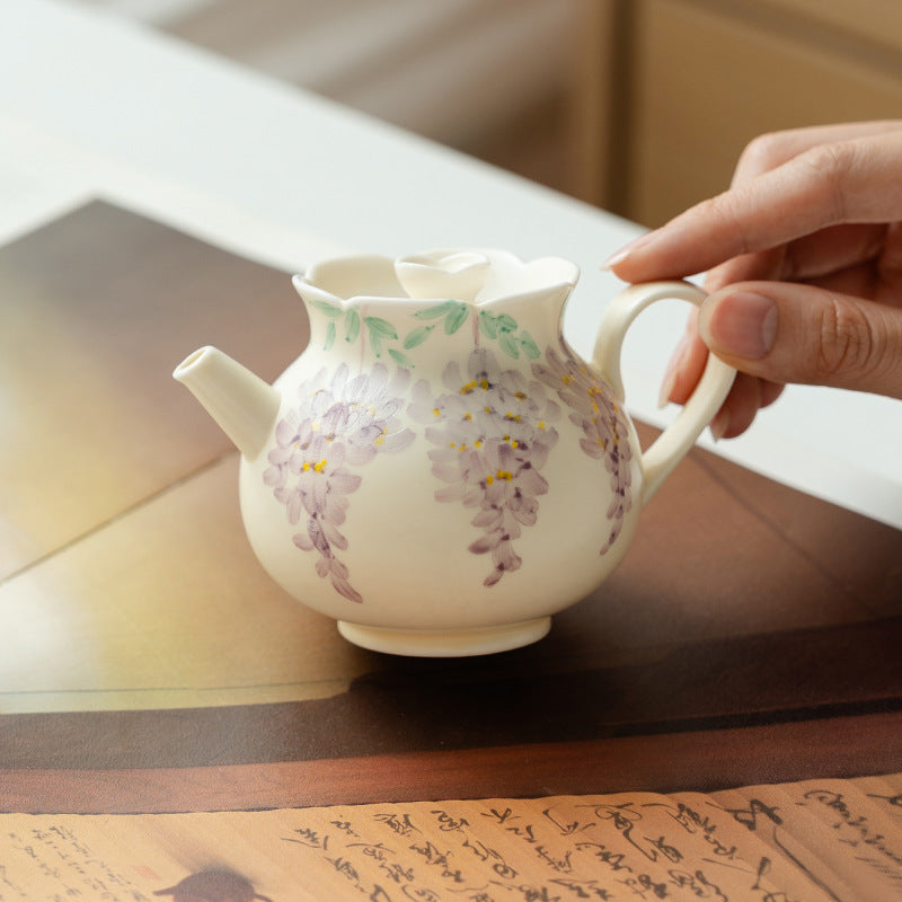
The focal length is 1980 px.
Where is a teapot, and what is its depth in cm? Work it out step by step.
Pixel: (444, 447)
Edge pixels: (241, 478), (724, 397)
Size in the image = √((724 − 241)² + (478 − 397)²) = 490 px
Actual size ≈ 10.9 cm
Depth = focal length × actual size / size in the image = 1980 × 10.9 / 490 = 44.0 cm
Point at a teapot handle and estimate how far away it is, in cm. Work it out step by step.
Pixel: (695, 404)
Edge pixels: (638, 284), (681, 458)
Size in the image = √((681 − 638)² + (458 − 284)²) = 179 px
Actual size ≈ 4.3 cm
Depth = focal length × actual size / size in the image = 1980 × 4.3 / 179 = 47.6 cm
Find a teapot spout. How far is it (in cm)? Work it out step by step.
Pixel: (231, 397)
Edge pixels: (191, 354), (268, 436)
Size in the image = √((268 − 191)² + (436 − 354)²) = 112 px
Actual size ≈ 2.5 cm
Depth = focal length × actual size / size in the image = 1980 × 2.5 / 112 = 44.2 cm
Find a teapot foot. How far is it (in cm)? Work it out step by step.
Pixel: (447, 639)
Edge pixels: (347, 639), (546, 633)
Size in the image = √((546 − 347)² + (639 − 633)²) = 199 px
Actual size ≈ 4.6 cm
Depth = focal length × actual size / size in the image = 1980 × 4.6 / 199 = 45.8 cm
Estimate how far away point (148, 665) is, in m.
0.475
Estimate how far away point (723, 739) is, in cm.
45.0
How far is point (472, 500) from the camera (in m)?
0.431
